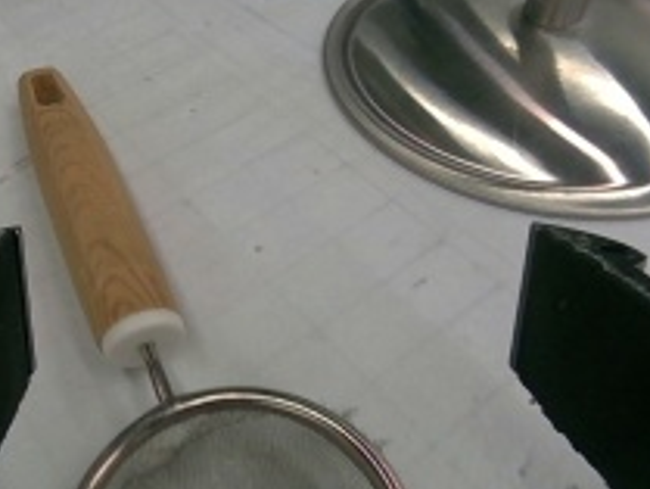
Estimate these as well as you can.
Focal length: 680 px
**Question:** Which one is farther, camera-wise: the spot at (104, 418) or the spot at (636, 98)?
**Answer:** Probably the spot at (636, 98).

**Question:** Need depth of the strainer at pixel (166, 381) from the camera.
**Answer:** Roughly 15.7 centimetres.

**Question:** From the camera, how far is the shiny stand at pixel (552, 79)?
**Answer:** Approximately 23.6 centimetres.

